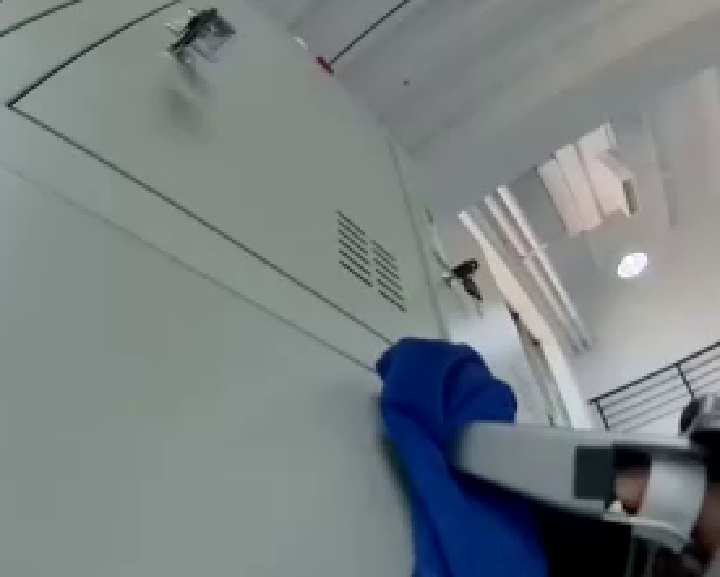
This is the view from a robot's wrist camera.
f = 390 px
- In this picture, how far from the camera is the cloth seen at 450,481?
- ~5.8 inches
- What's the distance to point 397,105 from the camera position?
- ~63.2 inches
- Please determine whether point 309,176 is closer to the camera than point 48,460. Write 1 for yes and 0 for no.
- 0
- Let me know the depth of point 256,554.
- ~3.8 inches
